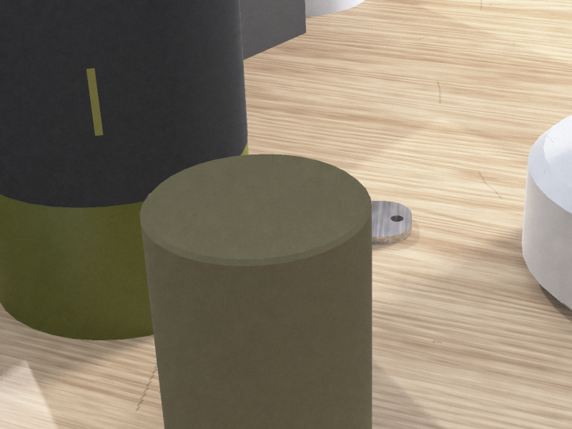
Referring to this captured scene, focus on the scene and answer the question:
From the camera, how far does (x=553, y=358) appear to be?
27.9 cm

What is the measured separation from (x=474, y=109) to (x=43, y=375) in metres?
0.207

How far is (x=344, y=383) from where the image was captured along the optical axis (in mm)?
179

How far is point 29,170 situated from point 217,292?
4.81 inches

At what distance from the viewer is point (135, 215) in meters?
0.277

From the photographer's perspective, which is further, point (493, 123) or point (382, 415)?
point (493, 123)

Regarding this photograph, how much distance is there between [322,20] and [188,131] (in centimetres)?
25.5

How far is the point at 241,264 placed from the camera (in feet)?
0.530

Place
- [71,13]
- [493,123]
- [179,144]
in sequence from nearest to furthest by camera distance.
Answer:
[71,13] → [179,144] → [493,123]

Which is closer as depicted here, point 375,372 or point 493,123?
point 375,372

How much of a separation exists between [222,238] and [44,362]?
134 mm

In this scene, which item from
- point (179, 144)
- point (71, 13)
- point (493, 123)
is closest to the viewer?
point (71, 13)

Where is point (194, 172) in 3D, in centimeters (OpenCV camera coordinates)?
(-1.5, -0.7, 18.8)

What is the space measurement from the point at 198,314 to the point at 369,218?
31 mm

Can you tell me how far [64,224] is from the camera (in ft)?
0.910

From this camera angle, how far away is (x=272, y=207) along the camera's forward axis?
17.5 centimetres

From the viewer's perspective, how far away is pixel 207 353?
0.561 feet

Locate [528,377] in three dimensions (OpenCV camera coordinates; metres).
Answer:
(0.060, 0.040, 0.272)

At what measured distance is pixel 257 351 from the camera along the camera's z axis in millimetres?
169

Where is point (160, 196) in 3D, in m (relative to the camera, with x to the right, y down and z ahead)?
(-0.020, -0.003, 0.180)

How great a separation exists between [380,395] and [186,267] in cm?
11.6

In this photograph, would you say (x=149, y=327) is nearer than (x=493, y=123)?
Yes

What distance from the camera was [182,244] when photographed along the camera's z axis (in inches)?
6.54
